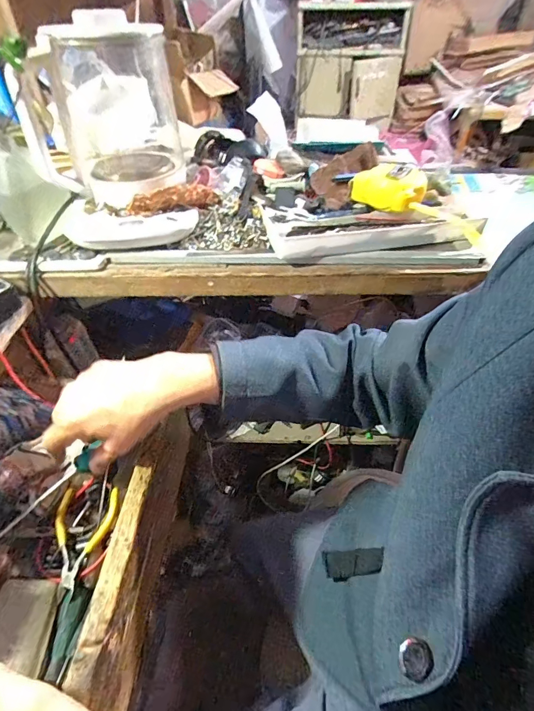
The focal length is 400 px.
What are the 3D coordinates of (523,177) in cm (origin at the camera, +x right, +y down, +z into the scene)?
(118.5, -82.3, 185.3)

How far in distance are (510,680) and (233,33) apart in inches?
88.94

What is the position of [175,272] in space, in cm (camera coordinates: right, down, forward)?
(-11.2, -10.3, 49.3)

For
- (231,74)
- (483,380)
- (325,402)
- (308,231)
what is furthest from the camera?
(231,74)

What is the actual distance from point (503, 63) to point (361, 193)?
7.286ft

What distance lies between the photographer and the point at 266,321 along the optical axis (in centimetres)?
85.6

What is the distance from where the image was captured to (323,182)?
529 mm

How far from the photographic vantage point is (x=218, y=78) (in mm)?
1625

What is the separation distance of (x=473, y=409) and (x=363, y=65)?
8.904 feet

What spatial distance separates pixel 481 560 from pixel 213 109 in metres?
1.863

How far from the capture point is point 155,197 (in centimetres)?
51.9

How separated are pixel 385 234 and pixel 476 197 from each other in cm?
161.2

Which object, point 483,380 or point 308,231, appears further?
point 308,231

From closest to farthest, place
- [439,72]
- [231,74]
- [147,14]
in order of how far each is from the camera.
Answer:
[147,14]
[231,74]
[439,72]

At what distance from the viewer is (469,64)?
2.138m

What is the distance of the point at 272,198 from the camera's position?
0.562 meters

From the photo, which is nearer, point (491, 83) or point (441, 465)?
point (441, 465)

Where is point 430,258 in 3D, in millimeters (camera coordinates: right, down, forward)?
(196, -116, 480)

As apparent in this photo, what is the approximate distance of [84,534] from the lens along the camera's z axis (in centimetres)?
44.6

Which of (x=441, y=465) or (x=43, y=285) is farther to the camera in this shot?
(x=43, y=285)

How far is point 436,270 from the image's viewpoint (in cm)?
47.5

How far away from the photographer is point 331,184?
52.6 centimetres

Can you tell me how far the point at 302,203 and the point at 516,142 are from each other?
192.3 cm
